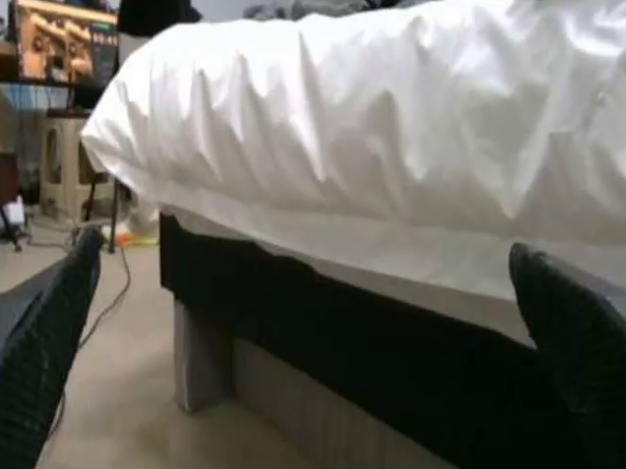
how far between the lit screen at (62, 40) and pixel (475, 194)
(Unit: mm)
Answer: ~2350 mm
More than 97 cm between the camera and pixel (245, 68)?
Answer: No
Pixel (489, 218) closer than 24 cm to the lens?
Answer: No
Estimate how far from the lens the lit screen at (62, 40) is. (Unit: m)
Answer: Somewhere near 2.214 m.
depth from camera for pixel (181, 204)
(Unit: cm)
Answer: 67.9 cm or so.
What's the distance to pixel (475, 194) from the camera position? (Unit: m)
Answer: Looks like 0.397 m.
